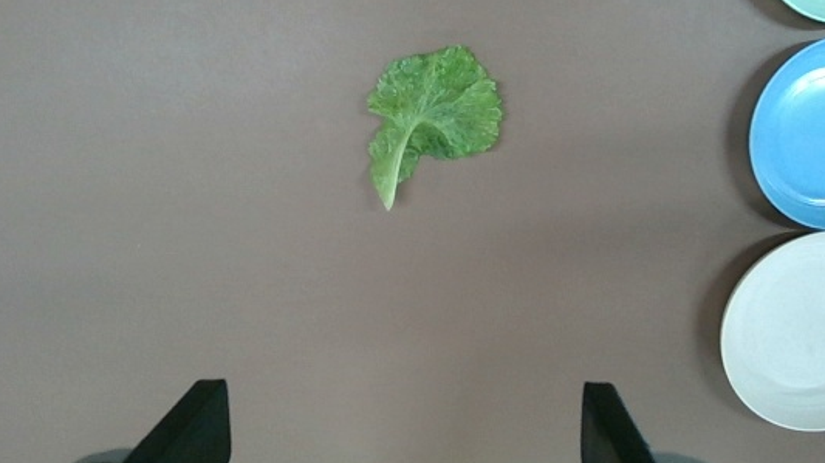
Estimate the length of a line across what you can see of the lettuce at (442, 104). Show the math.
Physical size ≈ 14.2 cm
Edge pixels: (368, 149), (489, 76)
Apparent size = √((489 - 368)² + (149 - 76)²) = 141 px
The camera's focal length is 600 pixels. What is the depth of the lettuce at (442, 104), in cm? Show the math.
Distance from the camera = focal length × physical size / apparent size = 600 × 14.2 / 141 = 60.4 cm
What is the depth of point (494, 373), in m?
0.661
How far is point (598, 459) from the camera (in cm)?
13.3
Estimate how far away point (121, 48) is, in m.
0.592
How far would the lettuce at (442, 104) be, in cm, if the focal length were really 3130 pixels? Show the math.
Distance from the camera = focal length × physical size / apparent size = 3130 × 14.2 / 141 = 315.2 cm
